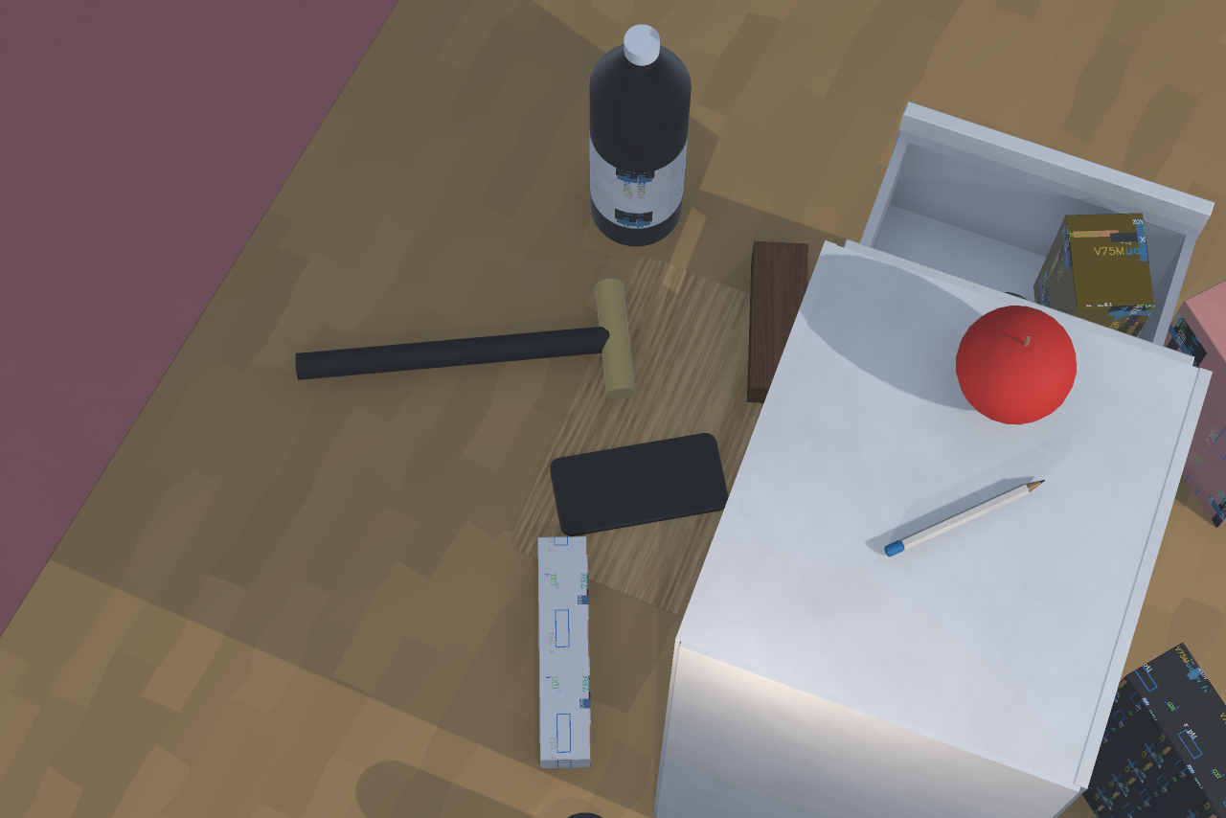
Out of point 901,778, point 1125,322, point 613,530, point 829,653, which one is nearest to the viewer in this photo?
point 829,653

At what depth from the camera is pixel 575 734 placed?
6.283ft

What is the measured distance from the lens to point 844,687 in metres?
1.359

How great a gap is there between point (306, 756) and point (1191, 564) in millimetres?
809

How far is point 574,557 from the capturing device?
6.465 feet

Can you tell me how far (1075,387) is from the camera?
4.689 feet

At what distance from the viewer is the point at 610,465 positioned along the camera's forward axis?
2.031 m

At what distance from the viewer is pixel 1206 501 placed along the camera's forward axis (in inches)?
79.41

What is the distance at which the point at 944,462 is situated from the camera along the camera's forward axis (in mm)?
1411

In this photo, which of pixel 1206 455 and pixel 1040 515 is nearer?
pixel 1040 515

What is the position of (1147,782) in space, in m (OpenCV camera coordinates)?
(0.423, 0.295, 1.760)

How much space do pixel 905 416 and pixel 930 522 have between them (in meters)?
0.072

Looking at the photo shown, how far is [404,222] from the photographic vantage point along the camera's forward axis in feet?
6.975

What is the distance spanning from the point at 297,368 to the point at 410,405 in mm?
109

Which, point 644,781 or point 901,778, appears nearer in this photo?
point 901,778

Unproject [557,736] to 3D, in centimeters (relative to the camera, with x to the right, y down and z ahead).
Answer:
(-4.7, 28.1, 191.4)

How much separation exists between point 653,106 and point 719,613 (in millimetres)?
639
